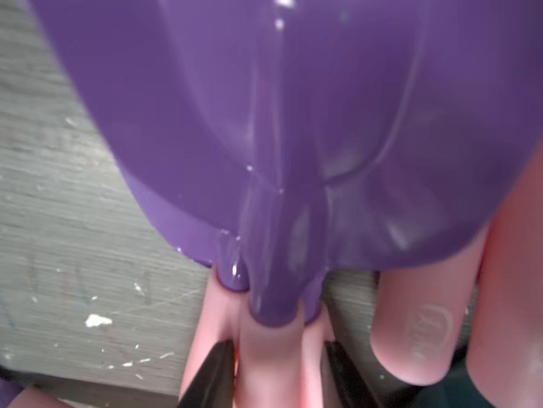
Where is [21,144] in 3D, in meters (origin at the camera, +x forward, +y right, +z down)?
(0.085, -0.068, -0.015)

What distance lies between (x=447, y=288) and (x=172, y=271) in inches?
3.36

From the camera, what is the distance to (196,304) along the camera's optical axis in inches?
4.62

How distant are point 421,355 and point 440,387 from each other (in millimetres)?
70

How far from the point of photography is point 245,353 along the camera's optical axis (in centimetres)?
8.6

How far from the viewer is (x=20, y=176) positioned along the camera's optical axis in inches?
3.54

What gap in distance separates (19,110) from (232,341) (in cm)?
8.1

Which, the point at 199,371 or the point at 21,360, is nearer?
the point at 199,371

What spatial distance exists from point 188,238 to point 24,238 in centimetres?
5.7

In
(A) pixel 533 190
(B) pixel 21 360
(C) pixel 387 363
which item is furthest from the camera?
(B) pixel 21 360

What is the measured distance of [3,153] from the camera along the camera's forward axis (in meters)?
0.086

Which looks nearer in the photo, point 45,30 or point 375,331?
point 45,30

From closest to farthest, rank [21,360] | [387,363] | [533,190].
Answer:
[533,190] → [387,363] → [21,360]

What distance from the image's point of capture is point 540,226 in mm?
65

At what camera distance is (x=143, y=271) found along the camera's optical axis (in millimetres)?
109

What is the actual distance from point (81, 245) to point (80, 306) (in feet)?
0.100

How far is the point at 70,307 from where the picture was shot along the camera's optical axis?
121mm

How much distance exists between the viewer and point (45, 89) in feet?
0.250

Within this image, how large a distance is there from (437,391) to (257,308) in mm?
106

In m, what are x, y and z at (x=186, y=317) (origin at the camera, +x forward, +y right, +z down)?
(0.122, -0.032, 0.040)

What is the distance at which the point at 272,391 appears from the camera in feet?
0.283

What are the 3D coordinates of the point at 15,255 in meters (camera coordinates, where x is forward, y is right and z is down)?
(0.107, -0.086, 0.016)

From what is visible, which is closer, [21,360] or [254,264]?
[254,264]
